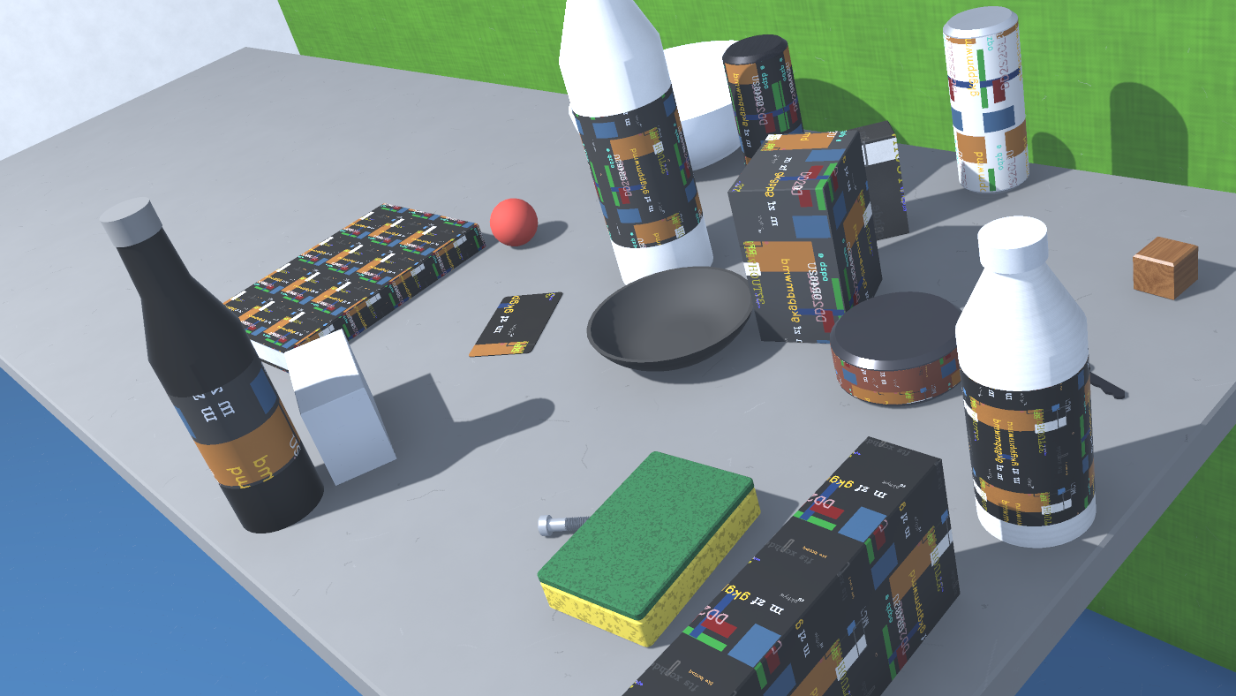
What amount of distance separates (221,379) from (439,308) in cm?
28.7

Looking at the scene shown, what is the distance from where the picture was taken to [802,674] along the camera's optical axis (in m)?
0.49

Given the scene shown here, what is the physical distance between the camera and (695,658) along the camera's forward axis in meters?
0.47

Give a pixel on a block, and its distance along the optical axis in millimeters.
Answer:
(338,407), 776 millimeters

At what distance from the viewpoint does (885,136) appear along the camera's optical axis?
33.24 inches

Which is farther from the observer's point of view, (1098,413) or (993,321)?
(1098,413)

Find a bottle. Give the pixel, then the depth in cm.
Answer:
(1026,392), 54.1 cm

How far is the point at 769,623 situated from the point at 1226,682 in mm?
935

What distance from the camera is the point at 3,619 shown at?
71.76 inches

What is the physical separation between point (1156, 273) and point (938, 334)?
15.2cm

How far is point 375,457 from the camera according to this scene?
0.80m

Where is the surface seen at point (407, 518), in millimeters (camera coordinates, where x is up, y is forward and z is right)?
(-110, 750, -136)

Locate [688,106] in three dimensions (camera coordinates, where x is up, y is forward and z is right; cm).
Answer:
(24.3, 116.6, 7.1)

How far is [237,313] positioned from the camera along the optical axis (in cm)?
102.1

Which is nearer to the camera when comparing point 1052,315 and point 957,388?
point 1052,315

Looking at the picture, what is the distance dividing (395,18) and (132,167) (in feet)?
1.44

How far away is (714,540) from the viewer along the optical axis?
0.63 meters

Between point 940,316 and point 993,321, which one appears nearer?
point 993,321

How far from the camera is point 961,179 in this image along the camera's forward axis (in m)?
0.91
